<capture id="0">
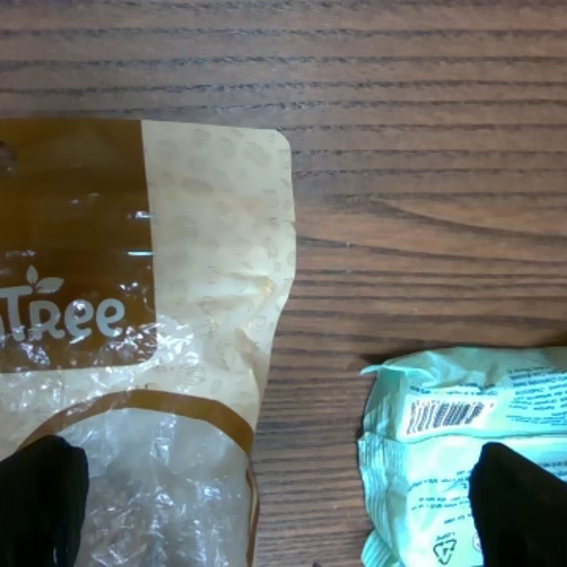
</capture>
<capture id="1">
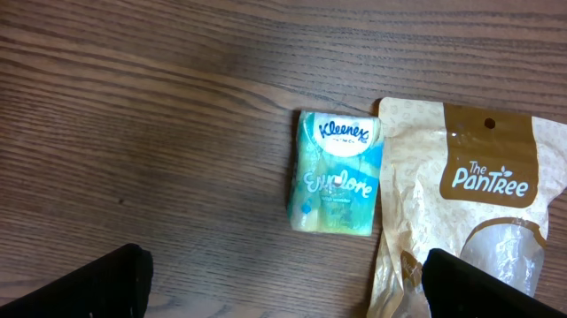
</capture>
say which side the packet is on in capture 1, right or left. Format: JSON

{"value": "right"}

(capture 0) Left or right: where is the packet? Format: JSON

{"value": "right"}

